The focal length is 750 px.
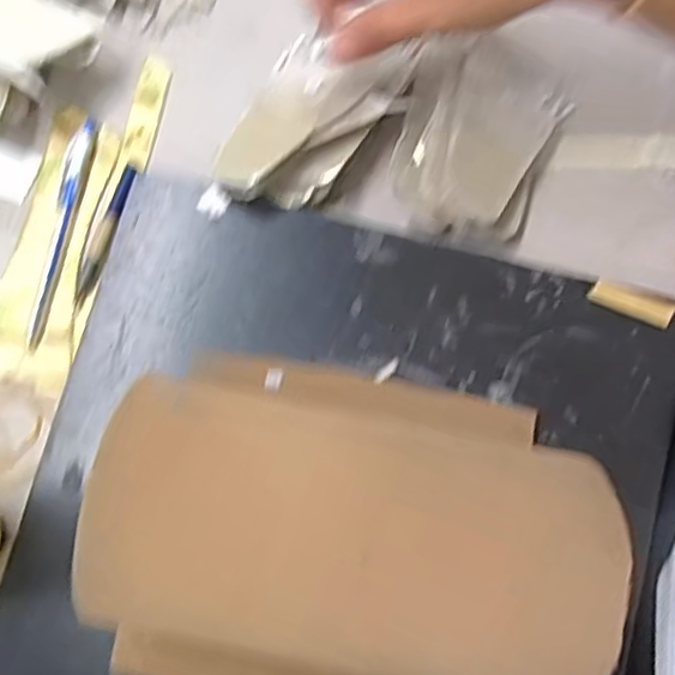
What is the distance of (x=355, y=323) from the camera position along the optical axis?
1.294ft

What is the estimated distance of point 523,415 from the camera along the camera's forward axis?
37.7 cm

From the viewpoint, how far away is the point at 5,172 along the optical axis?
423 millimetres

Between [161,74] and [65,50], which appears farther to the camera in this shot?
[161,74]

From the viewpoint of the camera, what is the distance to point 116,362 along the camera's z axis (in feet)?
1.263

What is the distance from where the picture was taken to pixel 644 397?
394mm

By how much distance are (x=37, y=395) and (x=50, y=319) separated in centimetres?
4.3

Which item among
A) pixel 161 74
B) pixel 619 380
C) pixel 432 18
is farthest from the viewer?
pixel 161 74

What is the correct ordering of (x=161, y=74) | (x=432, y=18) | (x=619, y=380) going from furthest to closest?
(x=161, y=74), (x=619, y=380), (x=432, y=18)

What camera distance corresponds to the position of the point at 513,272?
1.317 ft

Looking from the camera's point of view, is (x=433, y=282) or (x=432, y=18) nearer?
(x=432, y=18)

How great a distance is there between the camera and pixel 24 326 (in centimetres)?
40.8

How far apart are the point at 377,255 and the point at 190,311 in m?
0.103

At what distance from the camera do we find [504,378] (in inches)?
15.36

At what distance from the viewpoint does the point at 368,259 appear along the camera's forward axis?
15.74 inches

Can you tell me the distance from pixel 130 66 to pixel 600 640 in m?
0.388

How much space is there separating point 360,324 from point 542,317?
0.093 meters

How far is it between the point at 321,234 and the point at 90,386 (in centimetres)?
14.8

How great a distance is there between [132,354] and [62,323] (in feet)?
0.181

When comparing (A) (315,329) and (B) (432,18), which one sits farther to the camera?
(A) (315,329)

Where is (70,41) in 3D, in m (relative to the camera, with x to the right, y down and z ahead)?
(-0.147, -0.162, 0.399)

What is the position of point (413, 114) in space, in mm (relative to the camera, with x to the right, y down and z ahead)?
(41, -123, 421)

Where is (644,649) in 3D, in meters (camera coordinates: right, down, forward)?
(0.151, 0.155, 0.385)
